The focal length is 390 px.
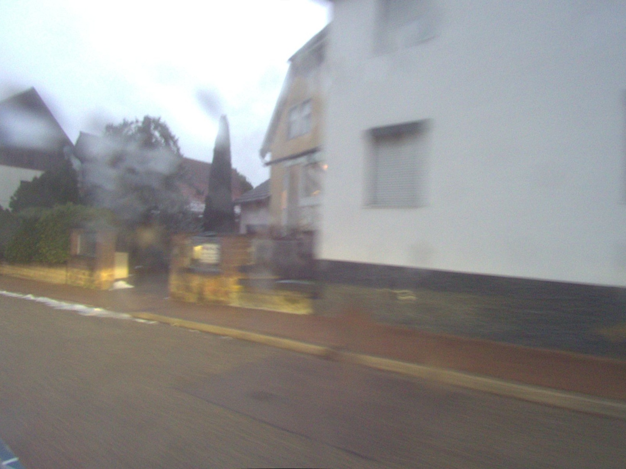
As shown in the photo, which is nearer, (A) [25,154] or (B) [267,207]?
(B) [267,207]

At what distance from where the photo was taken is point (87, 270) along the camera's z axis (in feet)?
38.3

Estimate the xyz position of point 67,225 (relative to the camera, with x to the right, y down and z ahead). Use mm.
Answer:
(-7918, -290, 12131)

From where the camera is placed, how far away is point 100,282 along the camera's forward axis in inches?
443

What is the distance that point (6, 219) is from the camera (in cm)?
1456

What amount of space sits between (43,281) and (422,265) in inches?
528

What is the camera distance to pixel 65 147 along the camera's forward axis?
80.1 feet

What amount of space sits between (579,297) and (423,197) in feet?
7.59

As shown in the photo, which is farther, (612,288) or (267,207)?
(267,207)

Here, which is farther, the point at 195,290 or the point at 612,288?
the point at 195,290

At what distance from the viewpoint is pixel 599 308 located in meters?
4.85

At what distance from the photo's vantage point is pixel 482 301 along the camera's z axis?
5565 millimetres

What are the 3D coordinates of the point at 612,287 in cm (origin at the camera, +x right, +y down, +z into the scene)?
(345, 59, 475)

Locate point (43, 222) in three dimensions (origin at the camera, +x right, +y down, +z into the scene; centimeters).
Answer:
(-923, -40, 1280)

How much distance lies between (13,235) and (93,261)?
552 centimetres

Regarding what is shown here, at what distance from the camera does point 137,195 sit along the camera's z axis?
58.2 feet

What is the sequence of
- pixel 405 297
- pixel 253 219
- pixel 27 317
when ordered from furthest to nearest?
pixel 253 219 > pixel 27 317 > pixel 405 297

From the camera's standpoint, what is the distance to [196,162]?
3384 centimetres

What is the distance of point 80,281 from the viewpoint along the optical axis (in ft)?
39.0

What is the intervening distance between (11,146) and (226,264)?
25817mm

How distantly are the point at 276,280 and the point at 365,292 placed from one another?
2.80 meters

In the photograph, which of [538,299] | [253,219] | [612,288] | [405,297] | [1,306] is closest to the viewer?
[612,288]

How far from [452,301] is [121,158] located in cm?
1618
